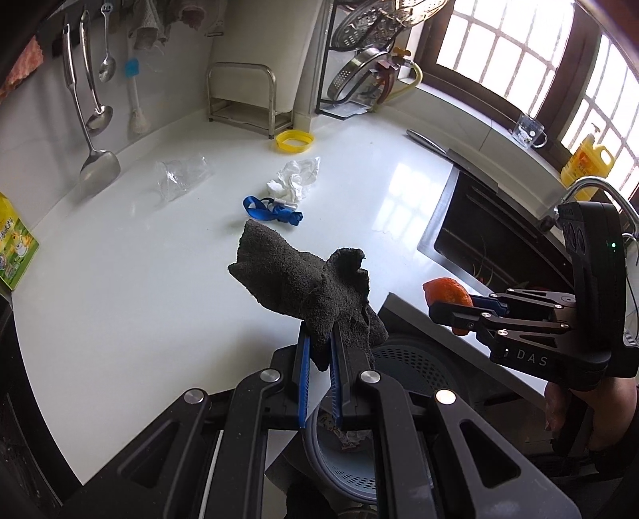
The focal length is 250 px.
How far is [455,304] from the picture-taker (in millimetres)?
161

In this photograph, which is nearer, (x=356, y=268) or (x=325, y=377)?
(x=356, y=268)

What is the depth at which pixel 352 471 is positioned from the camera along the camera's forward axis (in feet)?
1.002

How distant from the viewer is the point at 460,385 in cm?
31.0

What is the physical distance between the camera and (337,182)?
0.408 metres

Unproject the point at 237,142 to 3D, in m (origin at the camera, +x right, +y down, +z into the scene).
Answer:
(-0.176, -0.264, 0.452)

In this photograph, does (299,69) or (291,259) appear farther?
(299,69)

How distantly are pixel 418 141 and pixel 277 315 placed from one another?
0.606 meters

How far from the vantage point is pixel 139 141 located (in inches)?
14.96

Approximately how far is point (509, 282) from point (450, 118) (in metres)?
0.536

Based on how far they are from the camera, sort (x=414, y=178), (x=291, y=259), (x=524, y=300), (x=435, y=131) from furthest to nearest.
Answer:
(x=435, y=131) → (x=414, y=178) → (x=524, y=300) → (x=291, y=259)

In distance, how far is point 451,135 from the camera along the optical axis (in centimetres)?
57.6

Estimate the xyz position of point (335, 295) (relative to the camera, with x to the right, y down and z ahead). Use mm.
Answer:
(8, 14, 117)

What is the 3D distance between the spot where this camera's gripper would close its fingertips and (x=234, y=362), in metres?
0.145

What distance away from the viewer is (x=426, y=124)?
0.599m

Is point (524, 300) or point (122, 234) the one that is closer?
point (524, 300)

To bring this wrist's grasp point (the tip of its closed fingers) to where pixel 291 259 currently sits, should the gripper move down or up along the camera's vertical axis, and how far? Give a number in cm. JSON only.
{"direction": "up", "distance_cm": 3.8}

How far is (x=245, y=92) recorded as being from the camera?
1.346 ft

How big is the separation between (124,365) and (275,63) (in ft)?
1.750

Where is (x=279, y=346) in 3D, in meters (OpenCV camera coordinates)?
(-0.042, 0.083, 0.245)

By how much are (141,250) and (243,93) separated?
38.9 cm

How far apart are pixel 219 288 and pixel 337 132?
461 millimetres

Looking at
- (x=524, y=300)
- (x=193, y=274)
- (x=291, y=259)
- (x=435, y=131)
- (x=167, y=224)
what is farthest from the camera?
(x=435, y=131)

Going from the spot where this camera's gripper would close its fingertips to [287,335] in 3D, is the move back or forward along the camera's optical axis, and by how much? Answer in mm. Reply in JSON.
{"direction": "forward", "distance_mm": 122}

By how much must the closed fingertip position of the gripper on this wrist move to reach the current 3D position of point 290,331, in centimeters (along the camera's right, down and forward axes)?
(-3.1, 3.4, 12.6)

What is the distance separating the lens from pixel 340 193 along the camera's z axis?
15.49 inches

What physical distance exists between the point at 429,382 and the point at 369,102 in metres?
0.737
